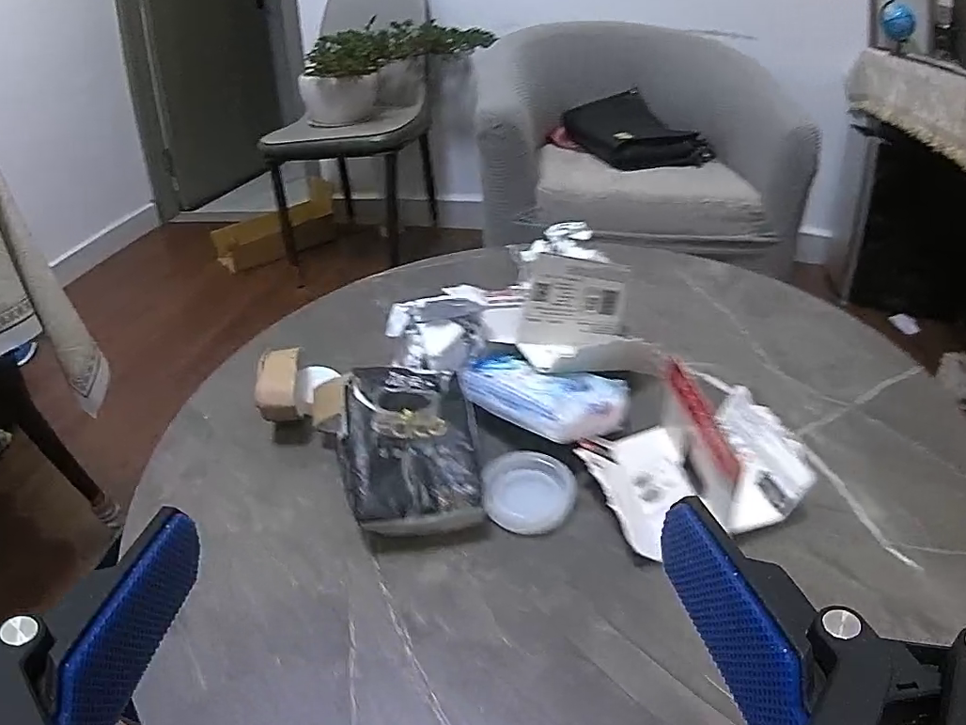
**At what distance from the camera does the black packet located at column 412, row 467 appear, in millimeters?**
235 mm from the camera.

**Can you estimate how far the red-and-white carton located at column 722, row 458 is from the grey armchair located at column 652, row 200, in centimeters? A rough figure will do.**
The distance is about 94 cm.

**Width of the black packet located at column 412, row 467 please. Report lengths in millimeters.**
Maybe 59 mm.

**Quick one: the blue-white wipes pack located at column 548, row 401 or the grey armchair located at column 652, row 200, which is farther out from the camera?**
I'd go with the grey armchair.

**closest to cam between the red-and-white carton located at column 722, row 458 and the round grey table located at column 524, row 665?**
Should be the round grey table.

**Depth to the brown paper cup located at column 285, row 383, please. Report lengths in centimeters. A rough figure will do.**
29 cm.

